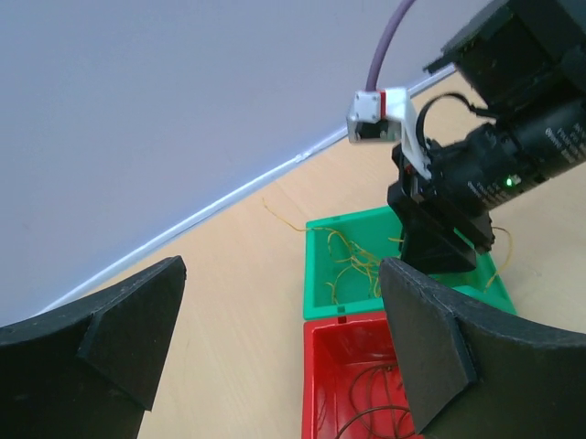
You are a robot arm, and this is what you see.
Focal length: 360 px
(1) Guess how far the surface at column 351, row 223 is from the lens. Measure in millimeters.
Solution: 382
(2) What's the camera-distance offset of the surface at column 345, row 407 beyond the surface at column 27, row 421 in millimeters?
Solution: 254
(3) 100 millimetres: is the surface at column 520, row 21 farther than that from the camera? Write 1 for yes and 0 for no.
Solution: 1
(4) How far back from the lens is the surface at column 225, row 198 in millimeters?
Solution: 610
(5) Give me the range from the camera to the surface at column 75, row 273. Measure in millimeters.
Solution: 569
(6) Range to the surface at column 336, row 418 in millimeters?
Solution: 313
